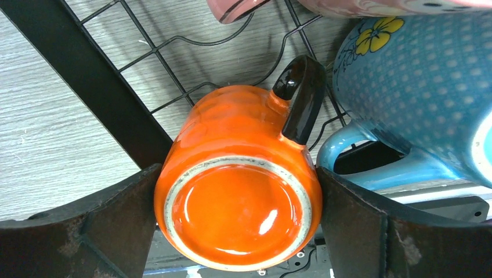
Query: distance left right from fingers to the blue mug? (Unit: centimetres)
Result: Right by 7.2 centimetres
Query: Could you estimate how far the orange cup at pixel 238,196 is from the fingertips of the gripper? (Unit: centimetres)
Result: Approximately 4.1 centimetres
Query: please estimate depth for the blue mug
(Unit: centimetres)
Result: Approximately 10.2 centimetres
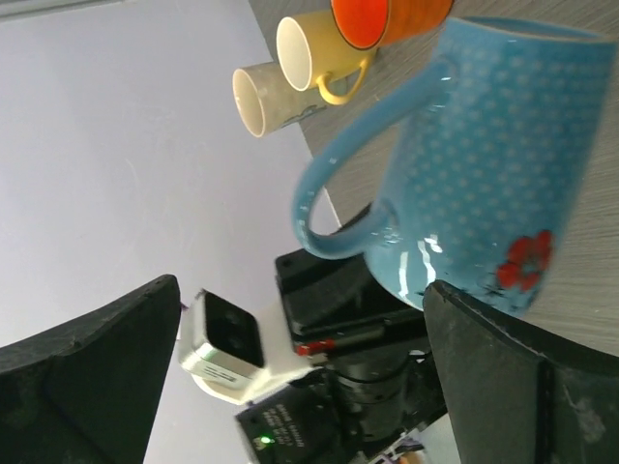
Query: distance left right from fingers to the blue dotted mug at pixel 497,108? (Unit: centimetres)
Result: Right by 6.4 centimetres
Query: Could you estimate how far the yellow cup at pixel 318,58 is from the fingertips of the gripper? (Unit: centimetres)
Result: Approximately 37.3 centimetres
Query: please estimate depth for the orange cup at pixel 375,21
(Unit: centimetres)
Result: Approximately 38.0 centimetres
